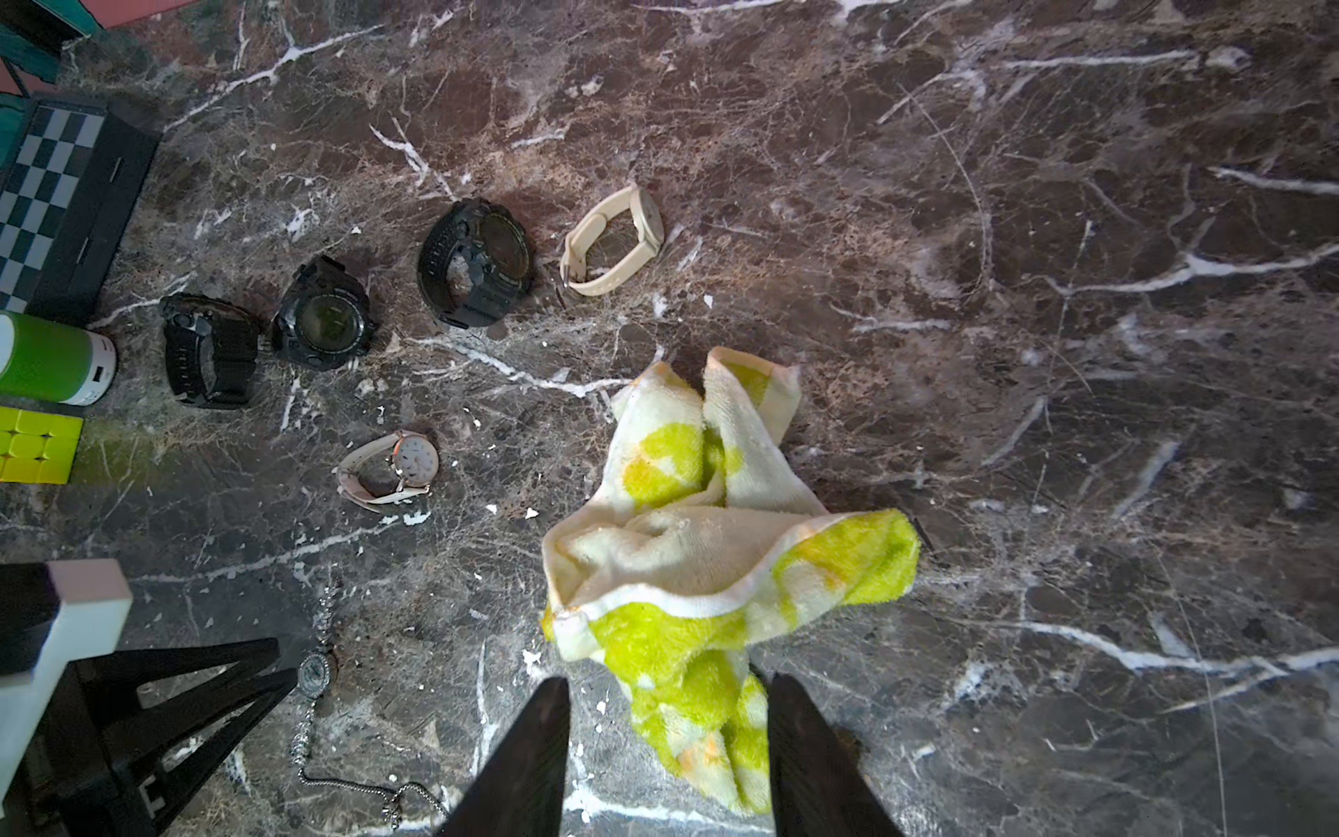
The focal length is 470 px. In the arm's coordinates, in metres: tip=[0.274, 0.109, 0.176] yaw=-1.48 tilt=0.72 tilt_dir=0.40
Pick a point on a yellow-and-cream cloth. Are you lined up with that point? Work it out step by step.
Yellow-and-cream cloth: pixel (704, 553)
Where the gripper would land, going straight down: (726, 623)
Error right in the picture ~ -0.010 m
Error up in the picture ~ 0.024 m
Picture right, in the arm's axes = (cos(yaw), sin(yaw)) = (cos(-1.48), sin(-1.48)) = (0.091, -0.996)
Picture up, in the arm's axes = (-sin(yaw), cos(yaw)) = (0.996, 0.091)
Move = error right * picture right + error up * picture up = -0.010 * (0.091, -0.996) + 0.024 * (0.996, 0.091) = (0.023, 0.012) m
Goal = tip + move = (0.274, 0.109) + (0.023, 0.012) = (0.297, 0.121) m
Distance to move = sqrt(0.023**2 + 0.012**2) = 0.026 m
Lined up (within 0.02 m)? 0.026 >= 0.02, so no
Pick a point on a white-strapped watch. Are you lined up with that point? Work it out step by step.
White-strapped watch: pixel (634, 201)
Where the gripper would land, going straight down: (726, 623)
Error right in the picture ~ -0.052 m
Error up in the picture ~ 0.204 m
Picture right, in the arm's axes = (cos(yaw), sin(yaw)) = (cos(-1.48), sin(-1.48)) = (0.091, -0.996)
Picture up, in the arm's axes = (-sin(yaw), cos(yaw)) = (0.996, 0.091)
Move = error right * picture right + error up * picture up = -0.052 * (0.091, -0.996) + 0.204 * (0.996, 0.091) = (0.198, 0.070) m
Goal = tip + move = (0.274, 0.109) + (0.198, 0.070) = (0.472, 0.179) m
Distance to move = sqrt(0.198**2 + 0.070**2) = 0.210 m
Lined up (within 0.02 m)? 0.210 >= 0.02, so no
